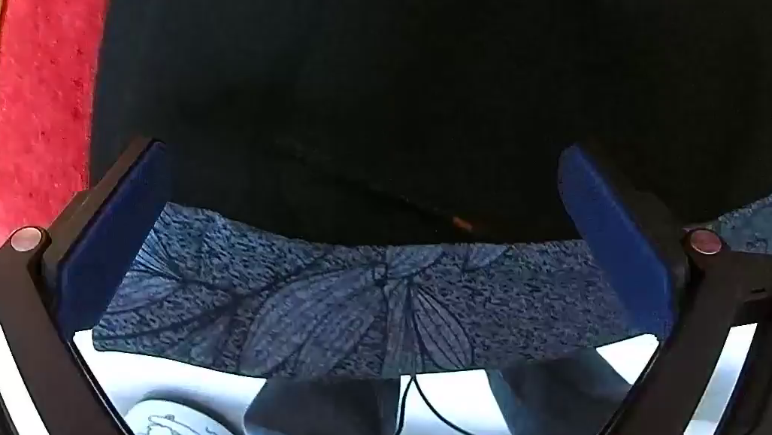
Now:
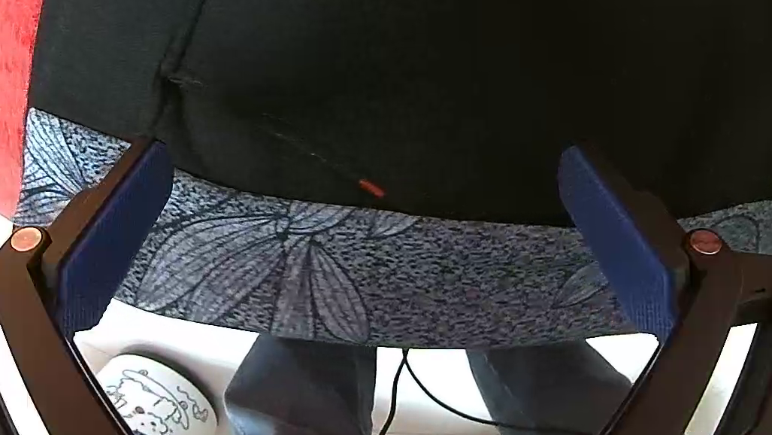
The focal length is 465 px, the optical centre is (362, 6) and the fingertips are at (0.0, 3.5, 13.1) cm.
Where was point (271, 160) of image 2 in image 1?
[359, 209]
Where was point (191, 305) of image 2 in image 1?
[299, 364]
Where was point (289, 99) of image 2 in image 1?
[378, 150]
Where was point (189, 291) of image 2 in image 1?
[295, 351]
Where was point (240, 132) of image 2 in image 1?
[328, 186]
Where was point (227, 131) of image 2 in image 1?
[315, 186]
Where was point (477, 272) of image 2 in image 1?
[562, 286]
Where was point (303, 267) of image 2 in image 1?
[405, 309]
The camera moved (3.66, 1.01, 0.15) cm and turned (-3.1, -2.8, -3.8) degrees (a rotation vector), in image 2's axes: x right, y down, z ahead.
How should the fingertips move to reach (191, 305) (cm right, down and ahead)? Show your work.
Match in image 1: (299, 364)
Lens distortion: too large to triangulate
Estimated depth ≈ 13.3 cm
Right of the camera ≈ -6.1 cm
Down from the camera ≈ 10.7 cm
Offset = (right, down, depth) − fingertips = (-6.1, 10.7, 13.3) − (0.0, 3.5, 13.1) = (-6.1, 7.2, 0.2) cm
Between the fingers? no
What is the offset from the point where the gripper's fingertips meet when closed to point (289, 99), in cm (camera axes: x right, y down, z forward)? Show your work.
Match in image 1: (378, 150)
Lens distortion: small
Corrected for the turn = (378, 150) rotated by (3.1, 2.8, 3.8) degrees = (392, 125)
Parallax in x = 392 − 289 = 103 px
Pixels from centre = 392 − 362 = 30 px
Depth = (focal length × move right − pixels from centre × move ahead) / parallax = (465 × 3.66 − 30 × 0.15) / 103 = (1701.9 − 4.5) / 103 = 1697.4 / 103 = 16.5 cm
Right of the camera = (x − centre x) × depth / focal length = (289 − 362) × 16.5 / 465 = -2.6 cm
Down from the camera = (y − centre y) × depth / focal length = (99 − 6) × 16.5 / 465 = 3.3 cm
Offset = (right, down, depth) − fingertips = (-2.6, 3.3, 16.5) − (0.0, 3.5, 13.1) = (-2.6, -0.2, 3.4) cm
Between the fingers? no
